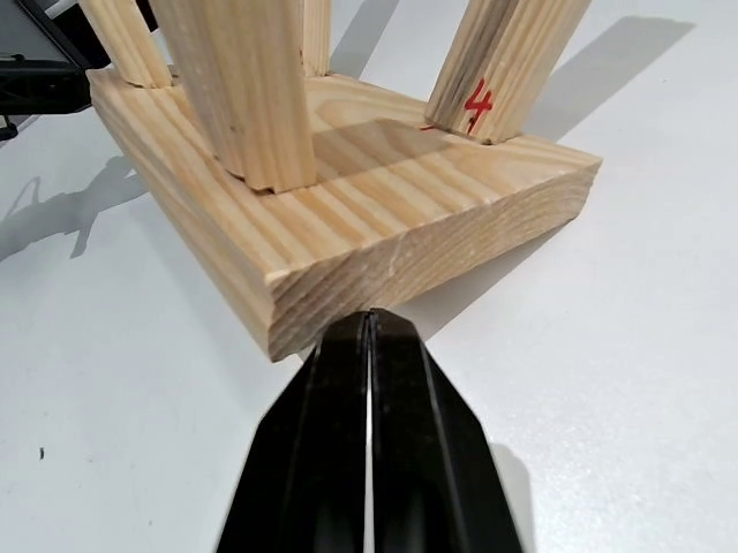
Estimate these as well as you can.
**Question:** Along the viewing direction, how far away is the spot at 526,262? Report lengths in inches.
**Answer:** Roughly 5.7 inches.

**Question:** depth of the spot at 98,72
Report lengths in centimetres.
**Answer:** Roughly 21.0 centimetres.

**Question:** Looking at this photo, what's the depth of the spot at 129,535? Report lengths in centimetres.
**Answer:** Roughly 13.9 centimetres.

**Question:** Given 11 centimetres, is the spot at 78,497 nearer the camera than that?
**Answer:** Nope.

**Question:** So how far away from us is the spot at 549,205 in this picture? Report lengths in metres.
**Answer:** Roughly 0.127 metres.

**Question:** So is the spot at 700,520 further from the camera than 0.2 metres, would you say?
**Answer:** Nope.

